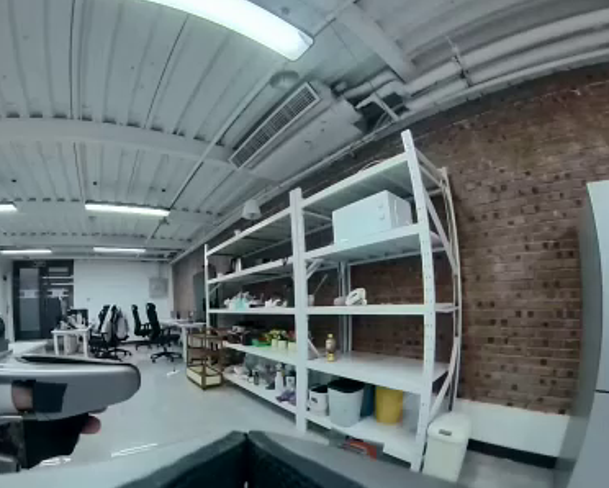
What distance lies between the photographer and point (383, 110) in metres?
2.157

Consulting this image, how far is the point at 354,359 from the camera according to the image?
180.0 centimetres

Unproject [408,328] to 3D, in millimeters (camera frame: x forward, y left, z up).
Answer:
(1885, -852, -630)

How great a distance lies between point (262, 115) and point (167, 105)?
88.6cm

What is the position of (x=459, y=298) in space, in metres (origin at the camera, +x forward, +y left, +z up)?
(1.584, -1.061, -0.316)

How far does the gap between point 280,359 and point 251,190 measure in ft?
8.970

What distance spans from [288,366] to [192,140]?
2.608 meters

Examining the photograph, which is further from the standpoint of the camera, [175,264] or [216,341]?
[175,264]

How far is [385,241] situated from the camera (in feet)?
4.924

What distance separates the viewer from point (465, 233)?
5.636 ft

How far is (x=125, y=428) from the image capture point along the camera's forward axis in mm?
1317

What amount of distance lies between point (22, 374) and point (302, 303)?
1.845 m

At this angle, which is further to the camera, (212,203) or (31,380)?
(212,203)

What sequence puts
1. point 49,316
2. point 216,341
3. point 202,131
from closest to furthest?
point 202,131 → point 216,341 → point 49,316

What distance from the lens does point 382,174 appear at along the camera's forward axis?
160.8cm

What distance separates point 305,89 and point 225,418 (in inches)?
111.74

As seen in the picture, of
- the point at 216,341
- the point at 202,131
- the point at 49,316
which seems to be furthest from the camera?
the point at 49,316

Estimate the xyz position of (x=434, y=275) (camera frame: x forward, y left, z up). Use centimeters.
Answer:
(182.4, -98.2, -20.0)

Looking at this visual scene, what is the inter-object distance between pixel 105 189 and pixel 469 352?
454.1cm

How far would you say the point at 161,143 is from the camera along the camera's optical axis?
7.387 ft

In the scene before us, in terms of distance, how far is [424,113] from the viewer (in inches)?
78.41

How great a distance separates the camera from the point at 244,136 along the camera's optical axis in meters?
2.680

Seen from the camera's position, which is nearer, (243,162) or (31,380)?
(31,380)
